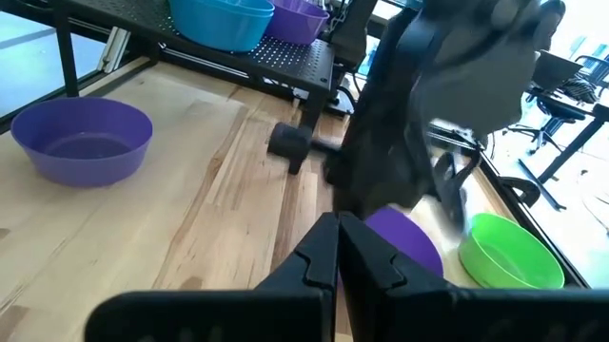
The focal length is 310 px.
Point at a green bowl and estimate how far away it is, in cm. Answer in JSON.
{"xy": [520, 267], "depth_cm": 41.2}
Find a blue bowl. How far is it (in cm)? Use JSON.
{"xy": [214, 23], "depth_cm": 31.8}
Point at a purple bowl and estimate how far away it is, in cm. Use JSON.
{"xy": [83, 136], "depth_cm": 35.5}
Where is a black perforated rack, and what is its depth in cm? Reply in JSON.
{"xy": [295, 65], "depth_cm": 38.3}
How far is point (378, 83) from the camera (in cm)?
22.9
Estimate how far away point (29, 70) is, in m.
0.438
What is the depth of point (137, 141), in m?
0.365
